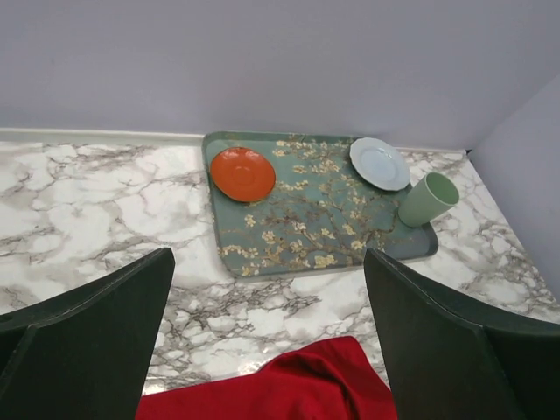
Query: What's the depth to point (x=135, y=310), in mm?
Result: ~112 millimeters
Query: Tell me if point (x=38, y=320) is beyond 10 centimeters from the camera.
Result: nope
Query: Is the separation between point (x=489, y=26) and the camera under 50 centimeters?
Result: nope
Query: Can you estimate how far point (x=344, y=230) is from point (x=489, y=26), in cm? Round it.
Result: ~44 centimeters
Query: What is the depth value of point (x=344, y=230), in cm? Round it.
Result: ~65 centimeters
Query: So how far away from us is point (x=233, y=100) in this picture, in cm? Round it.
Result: ~62 centimeters
